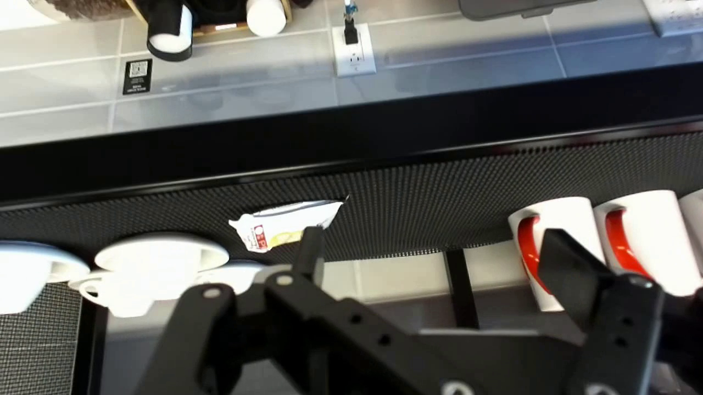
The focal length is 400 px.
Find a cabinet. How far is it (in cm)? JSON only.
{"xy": [395, 203], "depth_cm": 37.1}
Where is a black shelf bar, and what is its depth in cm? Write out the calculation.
Location: (351, 137)
Endpoints: (347, 106), (355, 170)
Size in the image = sqrt((355 - 347)^2 + (170 - 106)^2) = 64 px
True size ≈ 4.7 cm
Depth = focal length * true size / size in the image = 400 * 4.7 / 64 = 29.4 cm
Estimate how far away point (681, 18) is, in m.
0.738
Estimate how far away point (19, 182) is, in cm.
28.7
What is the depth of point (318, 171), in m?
0.290
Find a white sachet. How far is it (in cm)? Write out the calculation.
Location: (291, 219)
Endpoints: (239, 236), (335, 216)
Size in the image = sqrt((335 - 239)^2 + (236 - 216)^2) = 98 px
True size ≈ 8.1 cm
Depth = focal length * true size / size in the image = 400 * 8.1 / 98 = 33.1 cm
